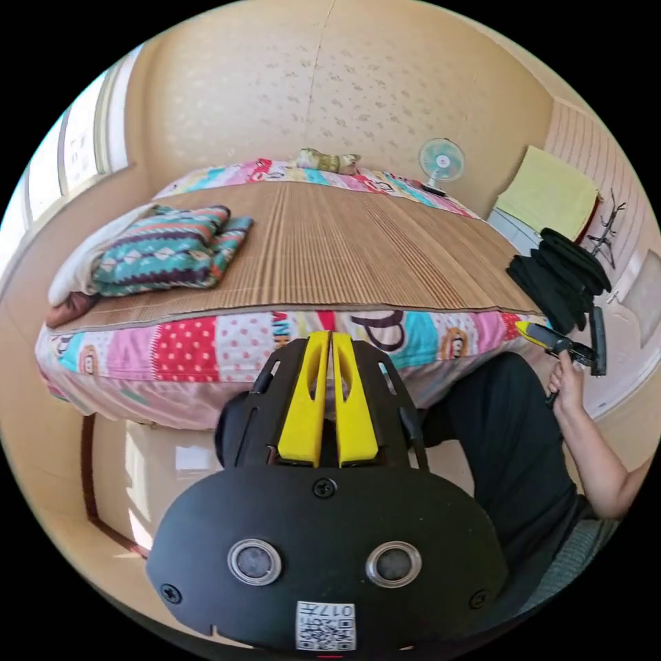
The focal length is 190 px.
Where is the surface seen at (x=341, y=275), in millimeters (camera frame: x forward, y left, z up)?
(361, -17, 117)

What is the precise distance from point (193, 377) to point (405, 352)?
0.332 meters

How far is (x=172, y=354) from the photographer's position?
0.234 m

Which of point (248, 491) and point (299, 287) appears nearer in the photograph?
point (248, 491)

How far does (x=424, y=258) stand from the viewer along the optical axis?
464 mm

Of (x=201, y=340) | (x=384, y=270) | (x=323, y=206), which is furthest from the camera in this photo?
(x=323, y=206)

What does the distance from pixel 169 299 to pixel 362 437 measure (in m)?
0.381

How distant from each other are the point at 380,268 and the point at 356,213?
337mm

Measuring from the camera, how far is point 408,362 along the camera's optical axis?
308 millimetres

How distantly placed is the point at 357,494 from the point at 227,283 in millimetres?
355

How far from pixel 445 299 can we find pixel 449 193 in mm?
1581

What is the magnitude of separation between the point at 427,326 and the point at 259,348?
0.279m

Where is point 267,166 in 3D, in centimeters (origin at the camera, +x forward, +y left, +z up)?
(96.9, 44.2, 115.2)

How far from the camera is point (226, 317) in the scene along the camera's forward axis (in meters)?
0.268

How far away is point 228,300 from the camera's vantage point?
0.936ft

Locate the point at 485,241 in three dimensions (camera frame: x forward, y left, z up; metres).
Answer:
(0.687, -0.719, 0.452)

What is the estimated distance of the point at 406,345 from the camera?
0.304 meters

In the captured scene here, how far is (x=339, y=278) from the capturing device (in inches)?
13.91

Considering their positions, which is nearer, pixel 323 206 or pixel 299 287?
pixel 299 287

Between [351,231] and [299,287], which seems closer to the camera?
[299,287]

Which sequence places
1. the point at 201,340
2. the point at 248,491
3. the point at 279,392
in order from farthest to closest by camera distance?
the point at 201,340
the point at 279,392
the point at 248,491

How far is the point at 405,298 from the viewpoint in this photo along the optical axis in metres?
0.351

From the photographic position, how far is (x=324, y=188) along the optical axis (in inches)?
29.65
